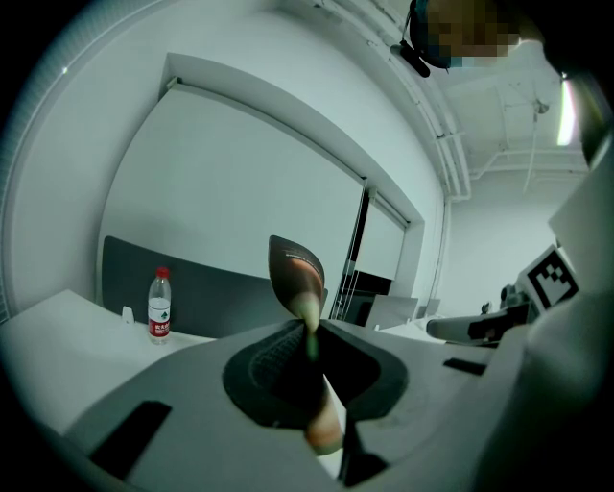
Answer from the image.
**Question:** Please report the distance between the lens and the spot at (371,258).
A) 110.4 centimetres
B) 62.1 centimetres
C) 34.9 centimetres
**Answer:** A) 110.4 centimetres

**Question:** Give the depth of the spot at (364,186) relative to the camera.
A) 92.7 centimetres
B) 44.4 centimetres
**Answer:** A) 92.7 centimetres

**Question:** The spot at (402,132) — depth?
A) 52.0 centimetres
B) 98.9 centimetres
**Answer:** B) 98.9 centimetres

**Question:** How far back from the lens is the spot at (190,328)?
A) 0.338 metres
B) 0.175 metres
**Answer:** A) 0.338 metres

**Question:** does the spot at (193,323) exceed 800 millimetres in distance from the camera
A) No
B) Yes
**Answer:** A) No

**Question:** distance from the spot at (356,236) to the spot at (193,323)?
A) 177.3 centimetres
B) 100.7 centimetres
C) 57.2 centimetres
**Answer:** B) 100.7 centimetres

